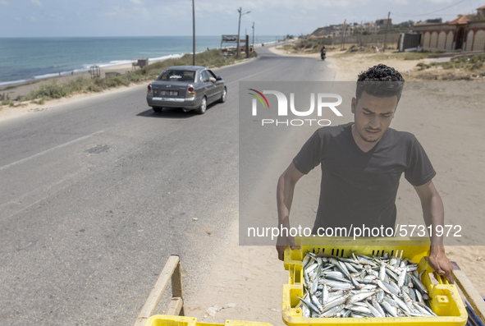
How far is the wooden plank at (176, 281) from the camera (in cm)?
302.9
